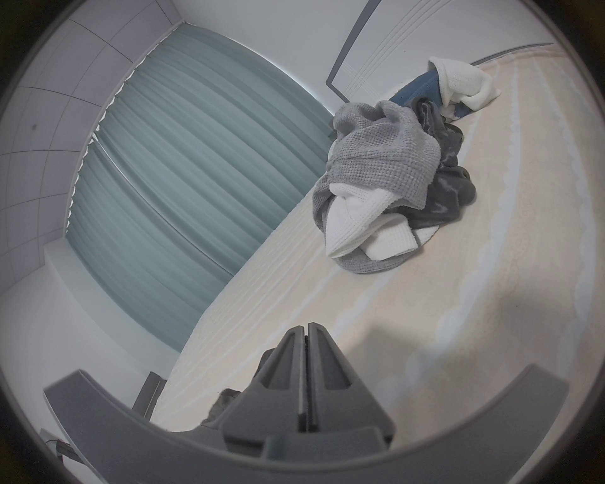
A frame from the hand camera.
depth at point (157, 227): 4.2 feet
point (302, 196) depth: 4.6 feet
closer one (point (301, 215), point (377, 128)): point (377, 128)
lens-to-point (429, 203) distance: 0.4 feet
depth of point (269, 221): 4.7 feet
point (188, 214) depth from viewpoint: 4.3 feet
